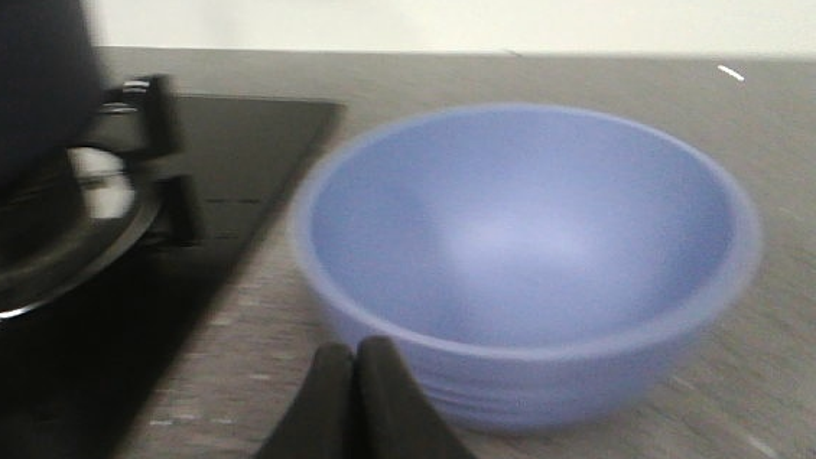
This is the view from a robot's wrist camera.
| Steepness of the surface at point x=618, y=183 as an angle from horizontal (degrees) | 72 |
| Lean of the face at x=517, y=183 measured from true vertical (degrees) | 17 |
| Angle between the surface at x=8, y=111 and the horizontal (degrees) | 88 |
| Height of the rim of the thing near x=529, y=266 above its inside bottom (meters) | 0.065 |
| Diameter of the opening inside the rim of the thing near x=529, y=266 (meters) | 0.142 |
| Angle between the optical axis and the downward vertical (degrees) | 55 |
